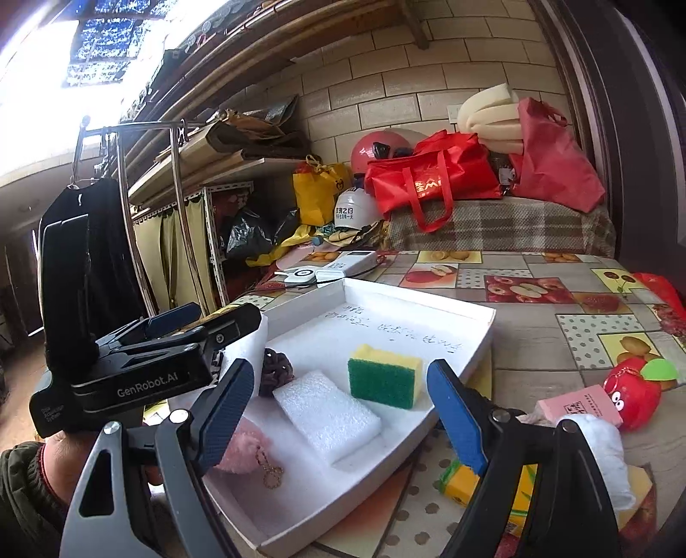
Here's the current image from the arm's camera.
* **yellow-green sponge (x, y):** <384, 380>
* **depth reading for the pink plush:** 135 mm.
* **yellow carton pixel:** <464, 484>
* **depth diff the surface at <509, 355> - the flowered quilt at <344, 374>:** Flowered quilt not visible.
